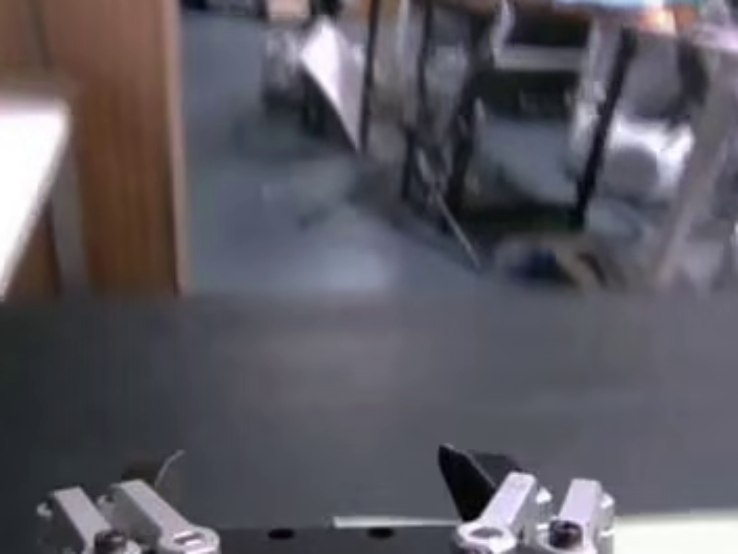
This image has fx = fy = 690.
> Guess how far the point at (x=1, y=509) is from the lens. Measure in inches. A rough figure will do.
11 in
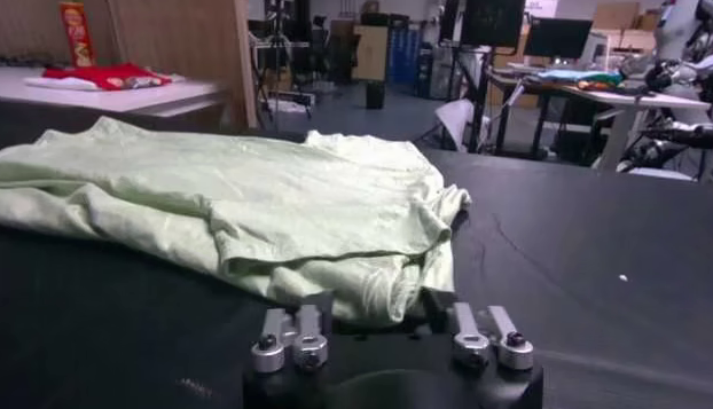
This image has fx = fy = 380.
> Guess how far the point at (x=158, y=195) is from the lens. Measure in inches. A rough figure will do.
12 in
